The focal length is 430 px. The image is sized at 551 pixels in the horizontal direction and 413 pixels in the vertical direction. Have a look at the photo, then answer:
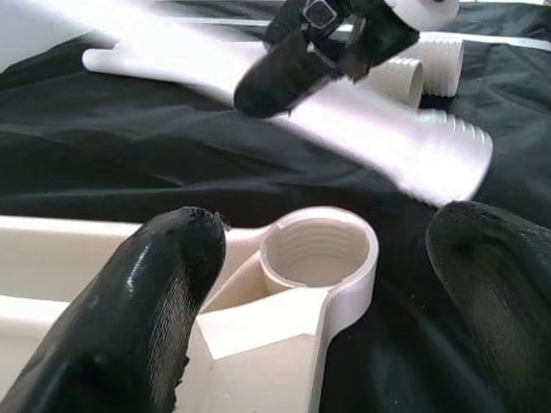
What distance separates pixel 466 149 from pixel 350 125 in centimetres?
5.8

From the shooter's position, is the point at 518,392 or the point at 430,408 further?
the point at 430,408

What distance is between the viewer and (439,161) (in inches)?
7.91

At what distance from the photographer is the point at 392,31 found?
175 mm

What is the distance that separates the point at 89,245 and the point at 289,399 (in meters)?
0.134

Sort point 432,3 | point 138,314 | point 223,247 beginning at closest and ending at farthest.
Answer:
point 138,314 → point 223,247 → point 432,3

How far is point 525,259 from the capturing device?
2.65 inches

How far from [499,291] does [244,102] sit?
0.170 m

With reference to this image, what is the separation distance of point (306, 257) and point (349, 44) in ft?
0.328

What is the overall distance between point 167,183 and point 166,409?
246mm

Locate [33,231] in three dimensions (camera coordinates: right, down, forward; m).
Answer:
(-0.135, 0.014, 0.238)

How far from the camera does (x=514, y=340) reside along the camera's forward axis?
68 millimetres

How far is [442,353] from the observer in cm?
18.3

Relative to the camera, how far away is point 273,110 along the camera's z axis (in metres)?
0.213

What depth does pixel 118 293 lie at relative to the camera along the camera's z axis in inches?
2.52

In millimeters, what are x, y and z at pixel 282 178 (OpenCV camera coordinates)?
(5, -19, 284)

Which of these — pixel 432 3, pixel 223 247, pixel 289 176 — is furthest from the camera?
pixel 289 176

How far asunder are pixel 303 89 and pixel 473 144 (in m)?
0.087

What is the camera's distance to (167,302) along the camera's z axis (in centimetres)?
7.0

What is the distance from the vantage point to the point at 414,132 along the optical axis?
0.203 meters

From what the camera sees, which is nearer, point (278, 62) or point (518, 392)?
point (518, 392)

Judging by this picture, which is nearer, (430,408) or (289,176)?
(430,408)

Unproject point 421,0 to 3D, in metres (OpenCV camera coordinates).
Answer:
(0.057, -0.081, 0.161)
